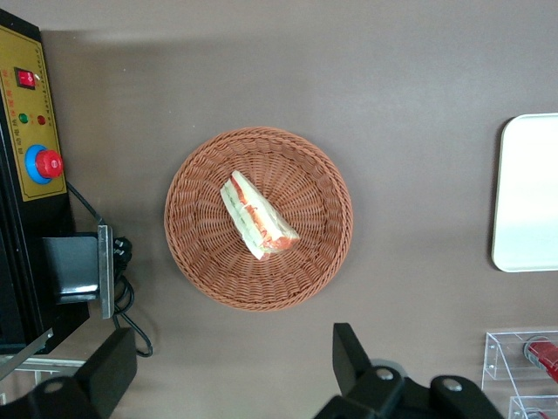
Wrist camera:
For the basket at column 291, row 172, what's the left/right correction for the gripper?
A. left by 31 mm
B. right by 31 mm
B.
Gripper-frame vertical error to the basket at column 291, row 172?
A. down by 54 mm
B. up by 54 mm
B.
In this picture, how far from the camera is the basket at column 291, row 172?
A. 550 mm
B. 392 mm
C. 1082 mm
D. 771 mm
A.
